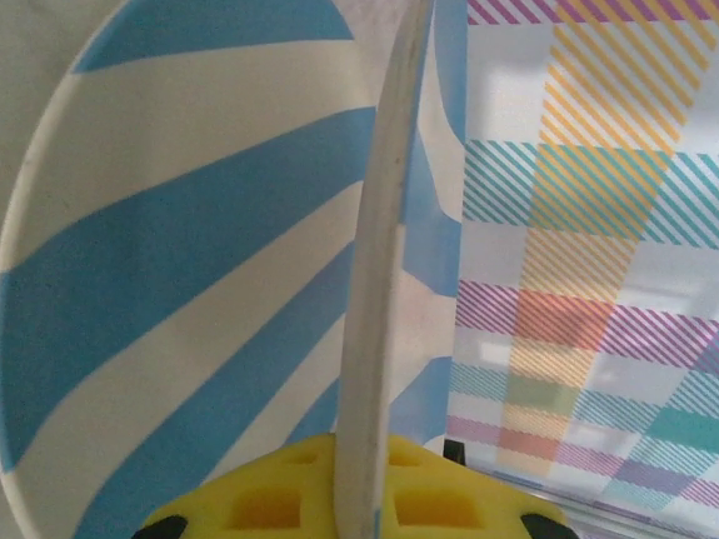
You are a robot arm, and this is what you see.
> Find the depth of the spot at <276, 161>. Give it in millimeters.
Looks like 165 millimeters.
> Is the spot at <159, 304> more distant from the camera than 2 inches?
Yes
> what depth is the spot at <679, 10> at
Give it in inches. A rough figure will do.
Close to 11 inches.
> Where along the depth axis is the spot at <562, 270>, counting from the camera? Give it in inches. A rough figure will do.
It's about 18 inches away.
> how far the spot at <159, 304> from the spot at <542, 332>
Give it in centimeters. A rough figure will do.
My estimate is 49 centimeters.
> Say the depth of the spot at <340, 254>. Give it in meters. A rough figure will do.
Maybe 0.23 meters.
